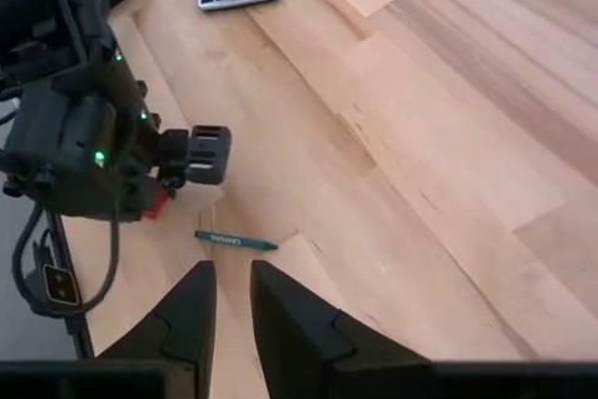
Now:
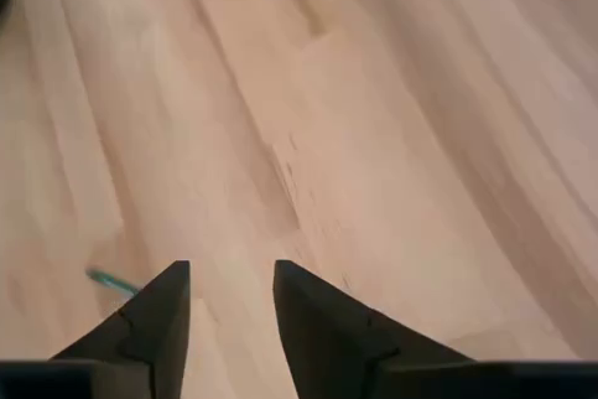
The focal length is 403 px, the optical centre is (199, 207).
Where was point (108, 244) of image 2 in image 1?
[208, 209]
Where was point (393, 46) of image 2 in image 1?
[422, 36]
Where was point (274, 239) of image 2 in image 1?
[355, 177]
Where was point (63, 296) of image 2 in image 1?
[170, 258]
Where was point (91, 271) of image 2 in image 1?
[195, 233]
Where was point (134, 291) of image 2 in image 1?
[237, 240]
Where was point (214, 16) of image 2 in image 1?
[278, 40]
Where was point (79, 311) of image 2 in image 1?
[187, 267]
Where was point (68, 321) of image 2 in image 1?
[177, 277]
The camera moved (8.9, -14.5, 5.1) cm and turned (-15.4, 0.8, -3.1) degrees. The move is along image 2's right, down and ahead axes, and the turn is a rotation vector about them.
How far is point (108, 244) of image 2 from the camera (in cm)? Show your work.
Same point in image 1: (208, 209)
Lens distortion: small
Corrected for the turn = (208, 209) rotated by (15.4, -0.8, 3.1) degrees = (205, 99)
Shift in y = 99 - 244 = -145 px
Pixels from centre = 99 - 207 = -108 px
Depth = (focal length * move down - pixels from centre * move ahead) / shift = (403 * (-14.5) - (-108) * 5.1) / (-145) = (-5843.5 - (-550.8)) / (-145) = -5292.7 / (-145) = 36.5 cm
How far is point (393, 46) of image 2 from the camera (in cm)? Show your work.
Same point in image 1: (422, 36)
Lens distortion: small
Corrected for the turn = (422, 36) rotated by (15.4, -0.8, 3.1) degrees = (465, -94)
Shift in y = -94 - 46 = -140 px
Pixels from centre = -94 - 207 = -301 px
Depth = (focal length * move down - pixels from centre * move ahead) / shift = (403 * (-14.5) - (-301) * 5.1) / (-140) = (-5843.5 - (-1535.1)) / (-140) = -4308.4 / (-140) = 30.8 cm
